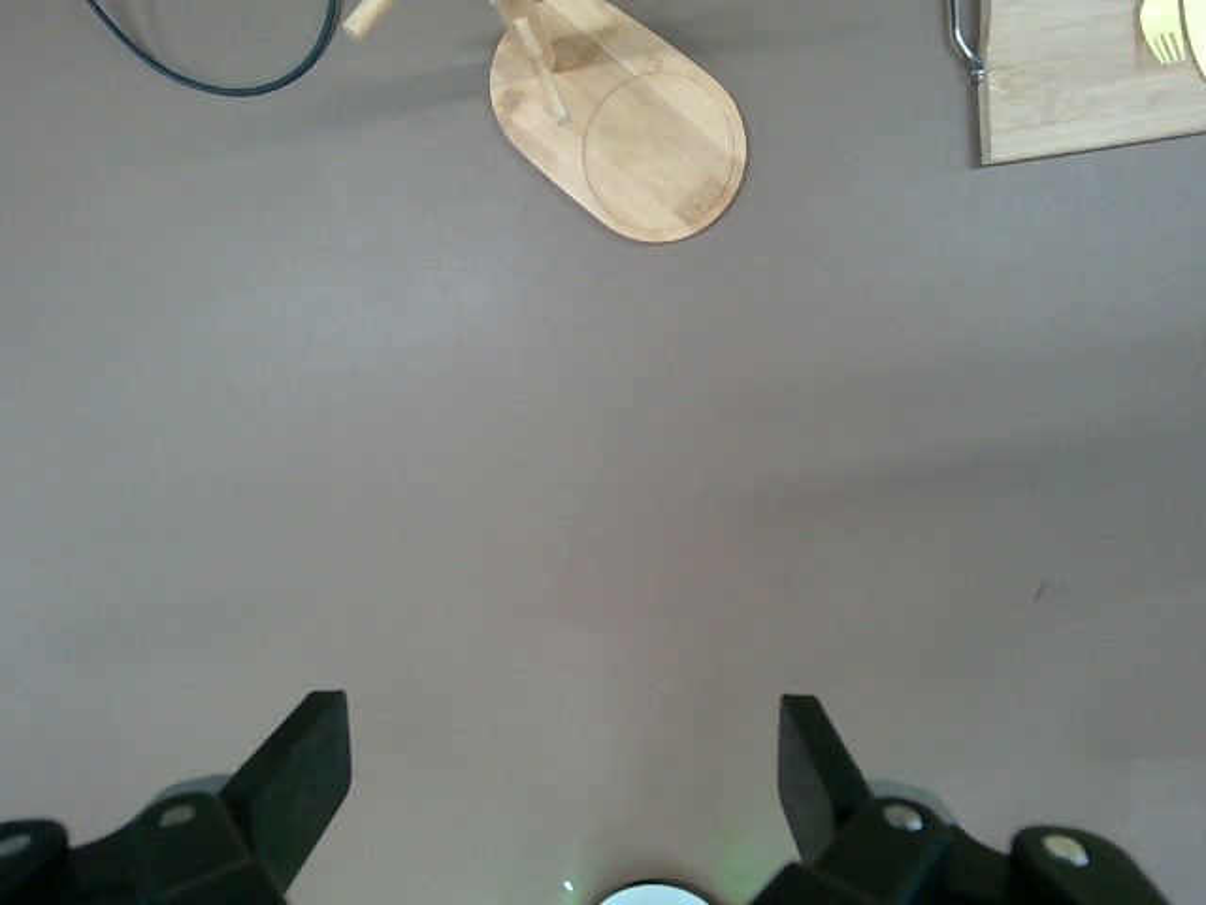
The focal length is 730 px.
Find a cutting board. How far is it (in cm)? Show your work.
Position in the image: (647, 151)
Opposite edges: (561, 187), (673, 47)
Apparent size = √((673 - 561)² + (187 - 47)²) = 179 px
True size ≈ 13.6 cm
Distance = focal length × true size / apparent size = 730 × 13.6 / 179 = 55.5 cm
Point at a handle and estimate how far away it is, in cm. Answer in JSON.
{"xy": [969, 51], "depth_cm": 55.5}
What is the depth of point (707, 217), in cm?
58.3
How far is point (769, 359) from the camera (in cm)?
61.0
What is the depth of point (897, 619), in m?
0.644
